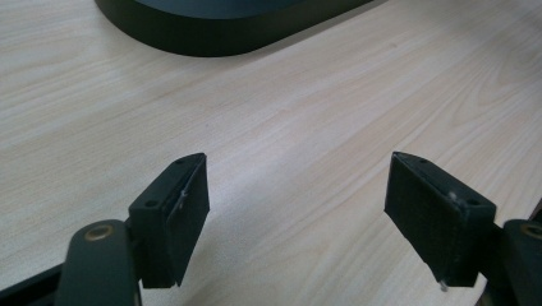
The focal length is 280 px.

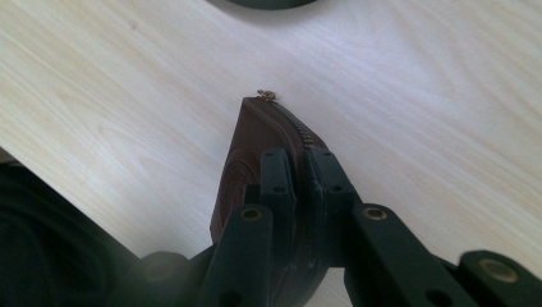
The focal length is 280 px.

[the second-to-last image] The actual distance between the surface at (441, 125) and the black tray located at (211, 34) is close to 17 centimeters.
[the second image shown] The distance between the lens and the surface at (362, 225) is 7 centimeters.
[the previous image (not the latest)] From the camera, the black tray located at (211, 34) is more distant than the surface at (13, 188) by 4 centimeters.
